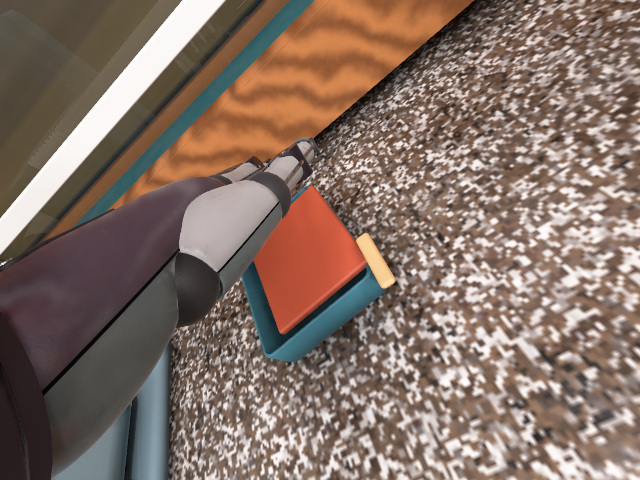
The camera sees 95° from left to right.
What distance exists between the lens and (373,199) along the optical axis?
0.31 metres

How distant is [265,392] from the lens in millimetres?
283

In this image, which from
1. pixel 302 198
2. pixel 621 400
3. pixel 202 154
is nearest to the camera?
pixel 621 400

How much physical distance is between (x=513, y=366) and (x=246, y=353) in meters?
0.25

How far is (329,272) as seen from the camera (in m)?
0.25

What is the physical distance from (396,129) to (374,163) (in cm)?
4.8

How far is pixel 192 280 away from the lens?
7.7 centimetres

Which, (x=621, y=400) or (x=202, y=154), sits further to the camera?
(x=202, y=154)

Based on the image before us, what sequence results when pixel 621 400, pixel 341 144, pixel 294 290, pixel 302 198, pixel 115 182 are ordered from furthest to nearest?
pixel 115 182 → pixel 341 144 → pixel 302 198 → pixel 294 290 → pixel 621 400

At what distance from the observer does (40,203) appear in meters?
0.30

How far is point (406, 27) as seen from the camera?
309 mm

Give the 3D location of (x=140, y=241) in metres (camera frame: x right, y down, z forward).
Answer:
(-0.044, 0.000, 0.071)

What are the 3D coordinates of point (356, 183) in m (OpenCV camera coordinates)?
(0.042, -0.065, 0.334)

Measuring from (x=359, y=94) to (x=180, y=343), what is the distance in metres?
0.39

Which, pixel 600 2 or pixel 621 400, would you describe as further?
pixel 600 2

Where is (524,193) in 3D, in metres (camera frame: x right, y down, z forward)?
(0.160, -0.036, 0.228)

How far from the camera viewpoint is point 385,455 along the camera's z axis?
0.674ft

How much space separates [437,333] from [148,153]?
40.7 cm

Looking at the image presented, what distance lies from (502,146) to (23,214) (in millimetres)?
476

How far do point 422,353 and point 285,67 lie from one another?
29.8cm

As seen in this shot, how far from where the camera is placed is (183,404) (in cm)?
33.8

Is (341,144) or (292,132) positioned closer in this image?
(292,132)

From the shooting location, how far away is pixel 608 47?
0.788ft
